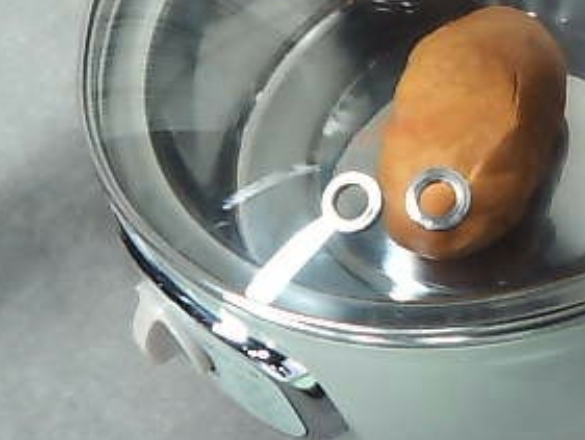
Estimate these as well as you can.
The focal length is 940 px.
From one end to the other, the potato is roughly 4 inches.
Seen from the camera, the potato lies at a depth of 12 inches.
